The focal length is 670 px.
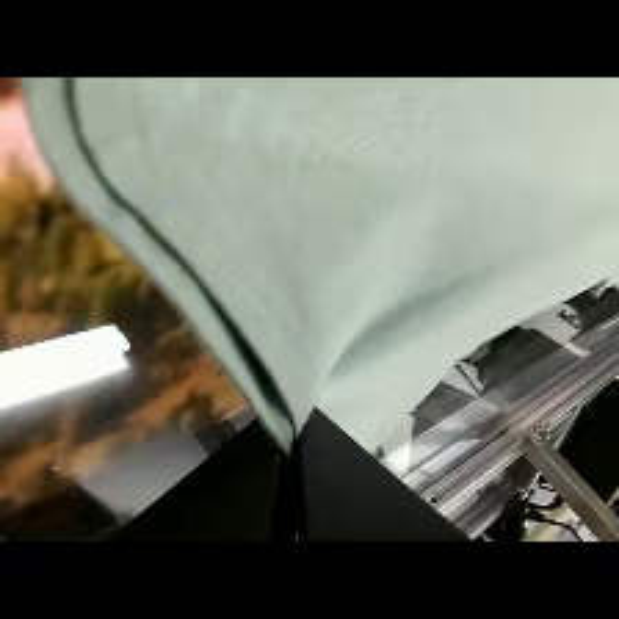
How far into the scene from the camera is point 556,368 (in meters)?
0.624

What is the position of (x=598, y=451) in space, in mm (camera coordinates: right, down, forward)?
(320, 138, 688)

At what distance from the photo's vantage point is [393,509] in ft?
0.369

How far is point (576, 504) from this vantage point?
56.0 centimetres

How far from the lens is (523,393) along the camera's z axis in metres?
0.597

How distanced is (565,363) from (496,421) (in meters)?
0.105

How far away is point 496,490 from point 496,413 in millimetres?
162

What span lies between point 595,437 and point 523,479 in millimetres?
86

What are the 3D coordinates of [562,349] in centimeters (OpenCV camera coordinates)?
(25.1, 2.8, 61.1)

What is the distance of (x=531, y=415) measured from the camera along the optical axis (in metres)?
0.617

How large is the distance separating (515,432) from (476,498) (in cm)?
11.2

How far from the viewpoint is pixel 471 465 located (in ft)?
1.839

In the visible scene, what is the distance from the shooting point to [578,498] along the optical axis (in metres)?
0.559

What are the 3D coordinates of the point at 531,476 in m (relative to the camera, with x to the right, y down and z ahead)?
(0.264, 0.171, 0.722)

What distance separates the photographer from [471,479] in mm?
554

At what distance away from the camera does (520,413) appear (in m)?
0.610
